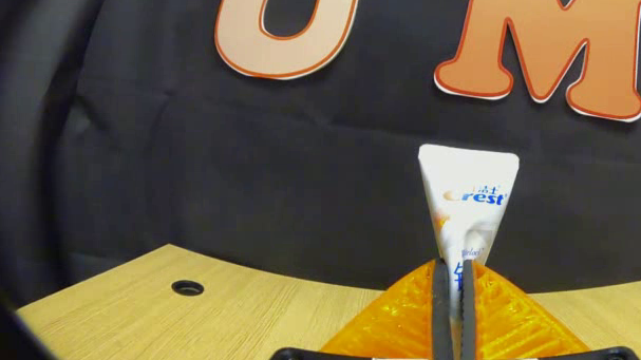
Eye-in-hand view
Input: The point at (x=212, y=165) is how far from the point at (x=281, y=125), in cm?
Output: 17.8 cm
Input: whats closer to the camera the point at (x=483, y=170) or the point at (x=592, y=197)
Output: The point at (x=483, y=170)
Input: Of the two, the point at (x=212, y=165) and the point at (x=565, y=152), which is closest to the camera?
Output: The point at (x=565, y=152)
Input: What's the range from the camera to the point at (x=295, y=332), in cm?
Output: 49.7 cm
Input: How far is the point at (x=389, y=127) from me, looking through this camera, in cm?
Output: 52.9 cm
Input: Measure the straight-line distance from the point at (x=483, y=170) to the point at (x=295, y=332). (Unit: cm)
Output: 47.1 cm
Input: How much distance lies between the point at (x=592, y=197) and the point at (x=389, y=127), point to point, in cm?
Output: 39.8 cm
